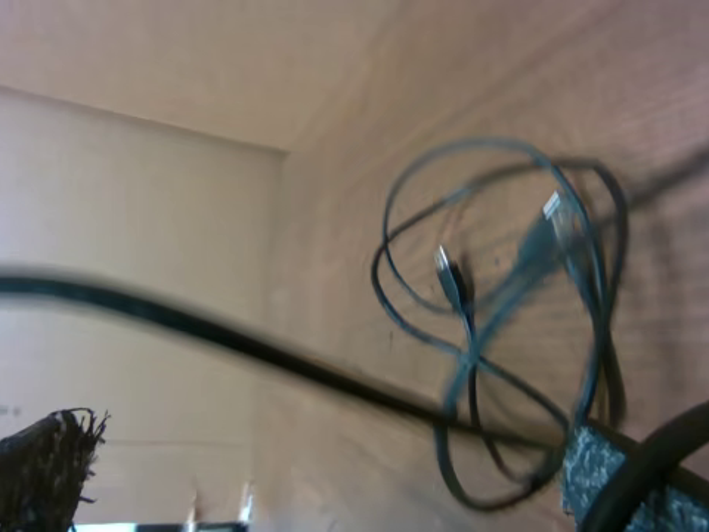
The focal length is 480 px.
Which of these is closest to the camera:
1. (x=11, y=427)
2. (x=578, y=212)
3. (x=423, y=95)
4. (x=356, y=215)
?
(x=578, y=212)

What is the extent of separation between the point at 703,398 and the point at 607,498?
0.425 feet

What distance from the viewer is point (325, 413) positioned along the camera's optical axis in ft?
1.873

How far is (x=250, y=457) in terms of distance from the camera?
3.230 ft

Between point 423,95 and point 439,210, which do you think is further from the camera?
point 423,95

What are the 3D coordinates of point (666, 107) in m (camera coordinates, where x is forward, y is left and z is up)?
(0.208, -0.133, 0.068)

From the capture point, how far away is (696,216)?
0.624 ft

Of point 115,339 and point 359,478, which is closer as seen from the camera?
point 359,478

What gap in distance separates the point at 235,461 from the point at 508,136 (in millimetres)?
894

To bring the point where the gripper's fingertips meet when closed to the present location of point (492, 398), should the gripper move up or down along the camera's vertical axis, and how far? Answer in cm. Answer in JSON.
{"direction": "down", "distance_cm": 4.5}

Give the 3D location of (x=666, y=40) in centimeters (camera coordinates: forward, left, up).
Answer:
(21.2, -13.6, 9.8)

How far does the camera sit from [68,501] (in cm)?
8.6

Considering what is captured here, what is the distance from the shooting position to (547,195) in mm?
269

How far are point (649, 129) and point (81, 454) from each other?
241 millimetres

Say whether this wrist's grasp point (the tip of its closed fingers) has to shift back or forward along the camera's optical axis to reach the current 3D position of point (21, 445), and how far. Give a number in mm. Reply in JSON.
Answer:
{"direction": "back", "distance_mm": 20}

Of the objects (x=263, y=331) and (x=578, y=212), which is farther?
(x=263, y=331)

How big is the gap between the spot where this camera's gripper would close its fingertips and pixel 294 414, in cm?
64.5

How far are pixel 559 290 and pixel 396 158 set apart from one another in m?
0.253

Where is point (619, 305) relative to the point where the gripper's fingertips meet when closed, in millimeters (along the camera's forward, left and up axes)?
(123, -122, 17)

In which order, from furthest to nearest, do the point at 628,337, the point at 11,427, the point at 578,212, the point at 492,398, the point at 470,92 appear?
the point at 11,427
the point at 470,92
the point at 492,398
the point at 578,212
the point at 628,337

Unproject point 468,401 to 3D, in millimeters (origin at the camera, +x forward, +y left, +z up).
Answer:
(313, -74, -87)

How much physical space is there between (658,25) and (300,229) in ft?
2.067

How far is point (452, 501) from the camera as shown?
0.316m

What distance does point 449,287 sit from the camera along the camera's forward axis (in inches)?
13.21

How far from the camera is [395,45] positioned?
0.508m

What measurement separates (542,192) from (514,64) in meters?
0.097

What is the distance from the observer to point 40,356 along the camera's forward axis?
87.2 cm
